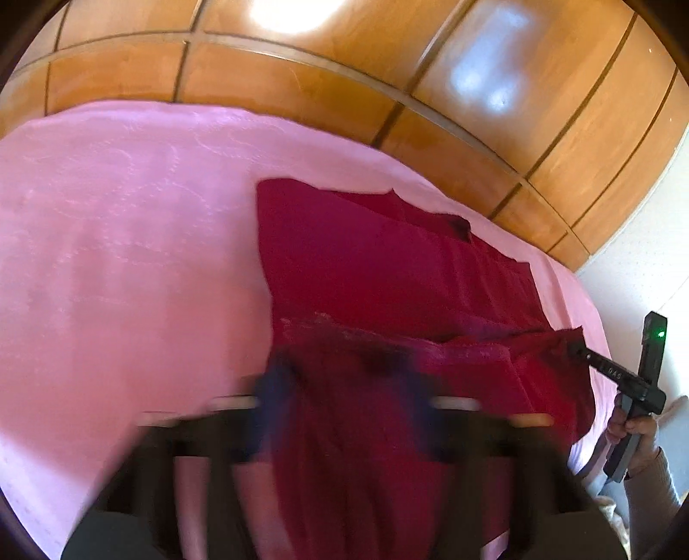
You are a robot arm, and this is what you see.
Along the viewing direction, how far away is the pink bedspread at [129, 259]? In centimetres, please. A rough figure will do.
=> 15
Along the viewing direction, how far away is point [174, 244]? In centimetres, please. A rough figure will do.
=> 17
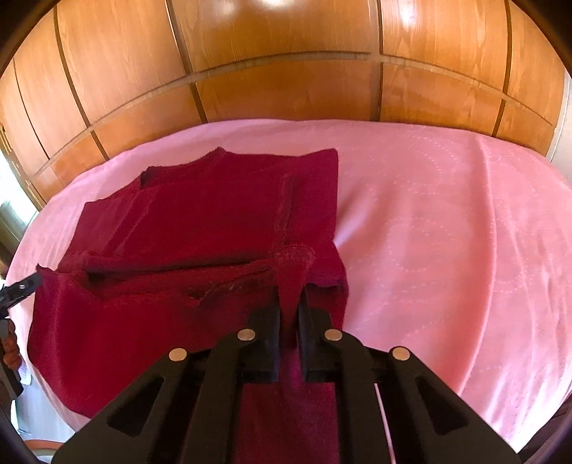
Along the viewing direction, how far away is the dark red garment at [215, 221]? In centimetres, please. A rough figure will do.
=> 21
Along the viewing direction, how far away is the pink bedspread at [447, 232]? In centimetres, please. A rough figure will do.
=> 18
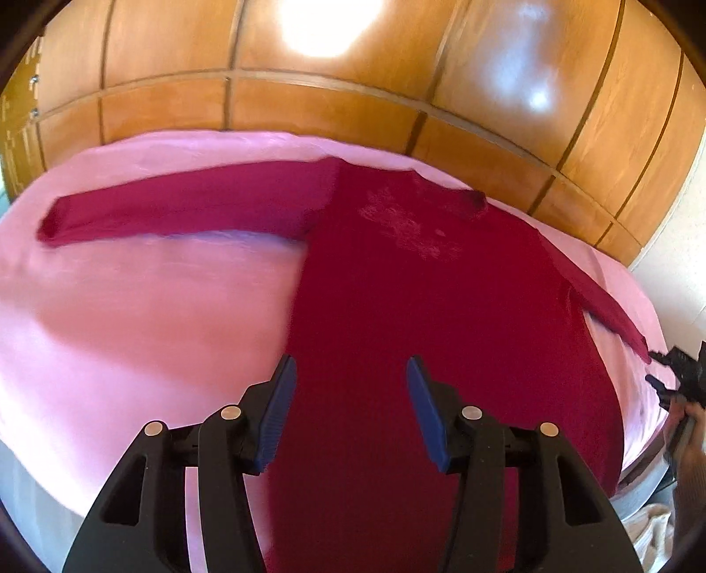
Along the viewing direction, how far away is point [447, 263]? In centimetres, please. A rough figure will do.
=> 28
Along the viewing direction, how far away is the pink cloth-covered round table at [133, 318]? In centimetres, please. A rough figure will do.
=> 17
